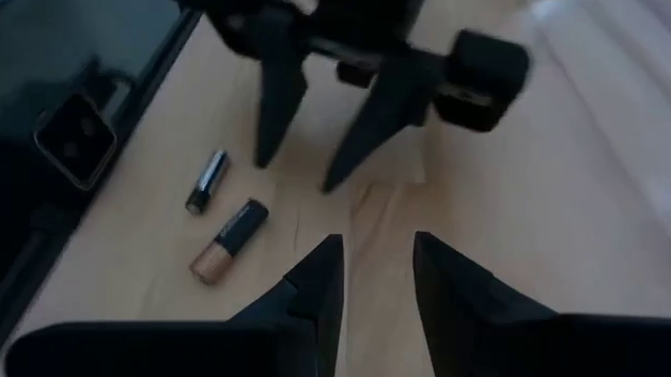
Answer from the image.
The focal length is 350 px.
What is the depth value of the point at (627, 219)? In camera coordinates, the point at (627, 219) has a depth of 20.5 centimeters.
How long would a straight line from the point at (94, 203) to the point at (3, 171) be? The estimated distance from the point at (3, 171) to the point at (94, 203) is 4.1 centimeters.
The point at (341, 59) vs the point at (302, 307): how much deeper into the scene is the first? Subtracting the depth of the point at (302, 307) from that of the point at (341, 59) gives 14.2 centimeters.
